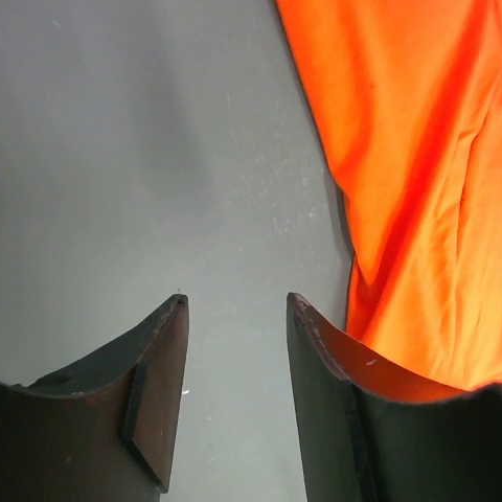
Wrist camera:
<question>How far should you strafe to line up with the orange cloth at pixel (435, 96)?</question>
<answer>right by 10.1 centimetres</answer>
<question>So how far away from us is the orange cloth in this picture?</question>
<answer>about 20.6 centimetres</answer>
